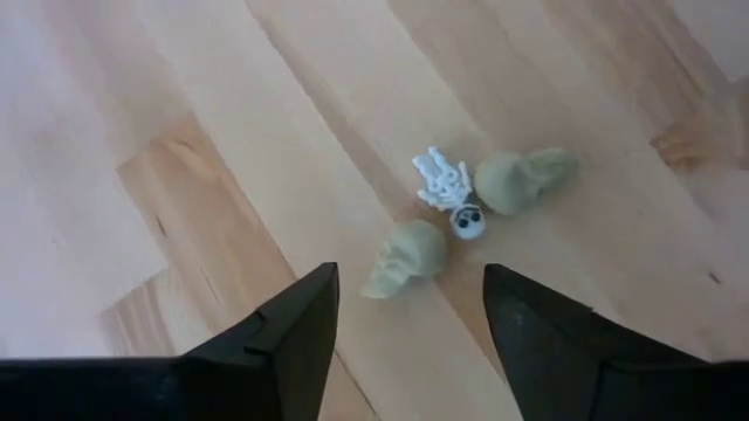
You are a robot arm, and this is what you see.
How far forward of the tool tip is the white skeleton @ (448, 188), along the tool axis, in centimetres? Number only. 3.0
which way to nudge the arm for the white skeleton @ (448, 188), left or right right
